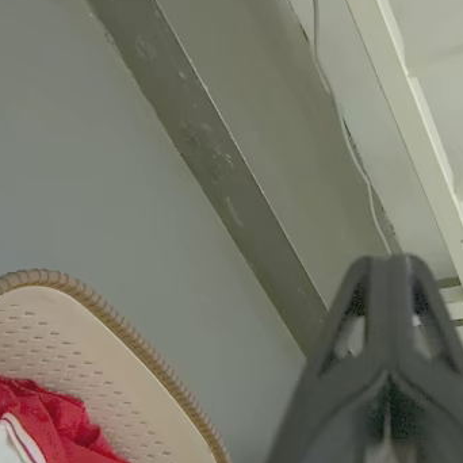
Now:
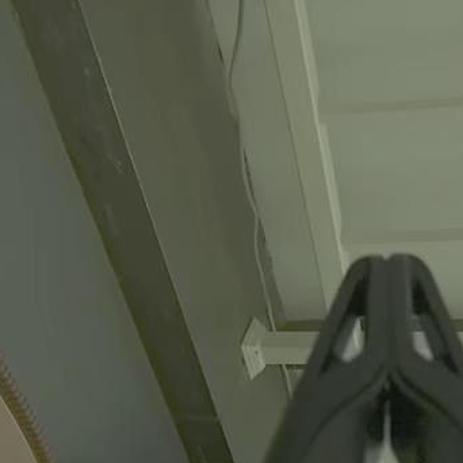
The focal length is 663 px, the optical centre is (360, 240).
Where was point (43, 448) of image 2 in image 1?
[206, 427]
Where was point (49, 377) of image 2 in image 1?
[203, 365]
